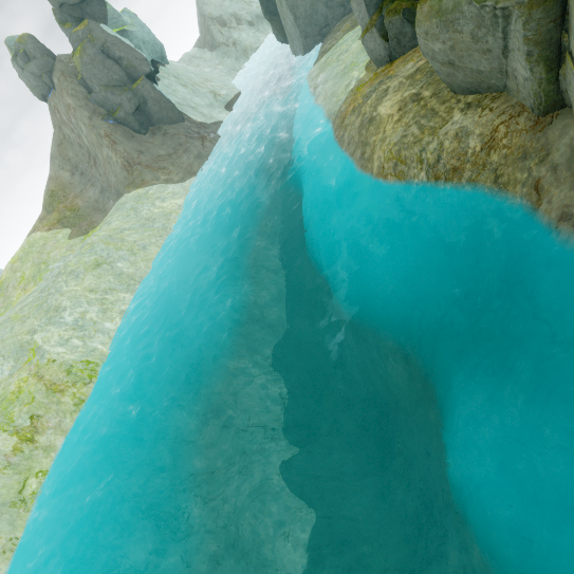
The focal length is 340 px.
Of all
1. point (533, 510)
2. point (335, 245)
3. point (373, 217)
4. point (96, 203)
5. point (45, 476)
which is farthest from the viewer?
point (96, 203)

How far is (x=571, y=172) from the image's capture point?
636 cm

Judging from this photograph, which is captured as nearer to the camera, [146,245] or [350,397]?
[350,397]

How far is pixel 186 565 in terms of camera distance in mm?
12960

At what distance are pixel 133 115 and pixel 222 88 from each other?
14.2m

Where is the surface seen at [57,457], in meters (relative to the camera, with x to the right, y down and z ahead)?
(-11.16, 8.25, 16.27)

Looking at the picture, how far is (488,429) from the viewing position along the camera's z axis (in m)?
7.40

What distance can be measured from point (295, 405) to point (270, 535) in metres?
6.33

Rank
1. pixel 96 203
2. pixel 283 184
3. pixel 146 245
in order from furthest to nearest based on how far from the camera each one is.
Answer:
pixel 96 203
pixel 283 184
pixel 146 245

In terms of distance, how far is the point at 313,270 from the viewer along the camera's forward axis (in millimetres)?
19034

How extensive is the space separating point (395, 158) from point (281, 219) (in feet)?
54.2

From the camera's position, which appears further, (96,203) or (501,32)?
(96,203)

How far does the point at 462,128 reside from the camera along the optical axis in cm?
859

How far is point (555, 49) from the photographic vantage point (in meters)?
6.24

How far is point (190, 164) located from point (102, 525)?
2791 cm

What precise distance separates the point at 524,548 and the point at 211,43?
6894cm

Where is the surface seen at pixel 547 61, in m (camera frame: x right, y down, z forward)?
(4.85, -4.22, 6.39)

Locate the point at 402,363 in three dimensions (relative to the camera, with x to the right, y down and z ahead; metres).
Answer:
(4.25, 2.81, 12.73)

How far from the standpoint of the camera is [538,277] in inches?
281

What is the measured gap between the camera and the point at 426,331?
1091 centimetres

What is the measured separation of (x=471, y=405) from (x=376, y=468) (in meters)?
9.55

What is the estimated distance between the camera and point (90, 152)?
35046mm

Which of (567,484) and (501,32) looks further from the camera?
(501,32)
